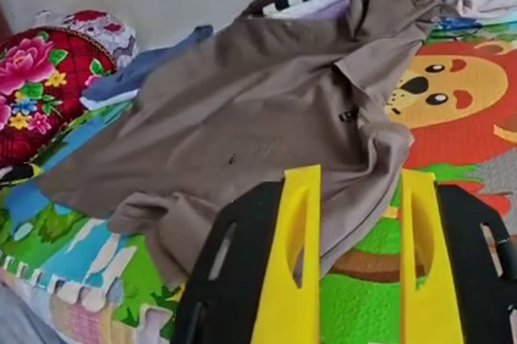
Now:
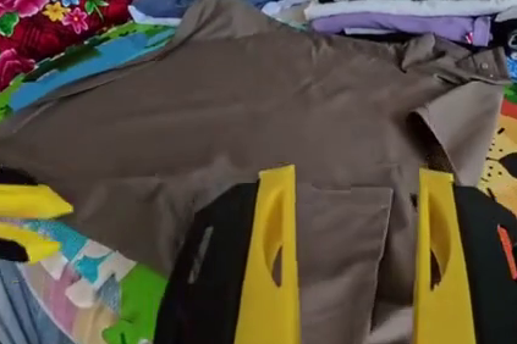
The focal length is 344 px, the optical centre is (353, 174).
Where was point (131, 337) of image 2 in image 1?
[134, 307]
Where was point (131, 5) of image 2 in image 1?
[81, 97]
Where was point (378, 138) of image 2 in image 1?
[297, 109]
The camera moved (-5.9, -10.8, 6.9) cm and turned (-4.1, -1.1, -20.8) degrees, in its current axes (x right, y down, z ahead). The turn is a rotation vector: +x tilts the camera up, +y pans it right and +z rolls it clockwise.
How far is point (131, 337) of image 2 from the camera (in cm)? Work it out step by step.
Match in image 1: (134, 307)
Lens distortion: too large to triangulate
Depth ≈ 22.9 cm
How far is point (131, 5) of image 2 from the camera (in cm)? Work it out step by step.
Match in image 1: (81, 97)
Lens distortion: too large to triangulate
Depth ≈ 74.6 cm
